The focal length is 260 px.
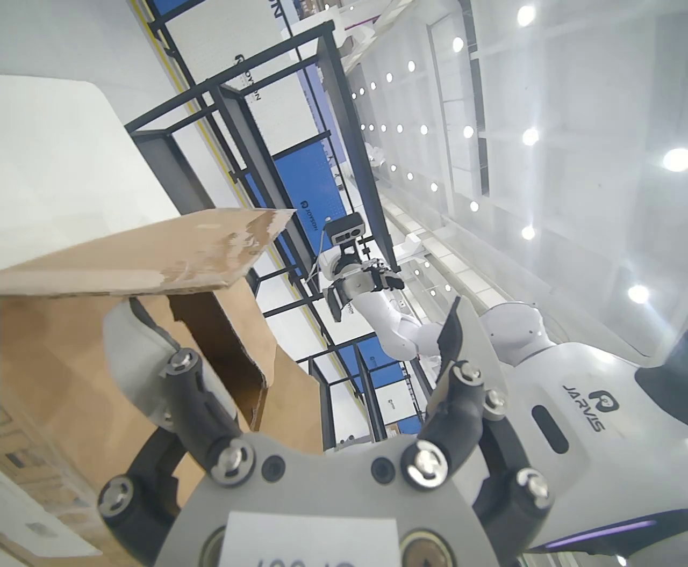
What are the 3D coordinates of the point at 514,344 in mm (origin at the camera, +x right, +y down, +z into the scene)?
(383, 117, 516)

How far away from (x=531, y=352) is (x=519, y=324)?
58mm

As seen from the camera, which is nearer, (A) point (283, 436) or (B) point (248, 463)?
(B) point (248, 463)

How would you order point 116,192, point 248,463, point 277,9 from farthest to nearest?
point 277,9, point 116,192, point 248,463

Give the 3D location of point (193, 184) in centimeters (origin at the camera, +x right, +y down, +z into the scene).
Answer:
(-59.1, -45.4, 110.2)

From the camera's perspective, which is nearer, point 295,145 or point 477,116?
point 295,145

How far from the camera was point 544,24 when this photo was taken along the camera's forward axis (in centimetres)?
269.6

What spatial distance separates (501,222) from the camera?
469.0 centimetres

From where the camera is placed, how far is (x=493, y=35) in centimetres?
331.5

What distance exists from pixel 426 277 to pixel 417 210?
1.612m

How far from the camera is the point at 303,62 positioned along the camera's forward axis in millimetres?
912

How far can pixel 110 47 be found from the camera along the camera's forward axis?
4.769ft

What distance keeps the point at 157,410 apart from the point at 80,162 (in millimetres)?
472

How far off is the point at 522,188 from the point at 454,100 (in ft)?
6.208

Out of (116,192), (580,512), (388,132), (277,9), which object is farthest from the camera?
(388,132)

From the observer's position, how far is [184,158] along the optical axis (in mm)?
1079

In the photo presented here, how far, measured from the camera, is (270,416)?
1.037 feet

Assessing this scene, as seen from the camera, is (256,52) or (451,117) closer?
(256,52)

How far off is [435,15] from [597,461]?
5.652m

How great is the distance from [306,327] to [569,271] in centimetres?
424.8

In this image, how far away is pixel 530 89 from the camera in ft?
10.667

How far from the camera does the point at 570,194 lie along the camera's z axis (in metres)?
3.417

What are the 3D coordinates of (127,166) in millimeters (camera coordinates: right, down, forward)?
(-368, -223, 449)
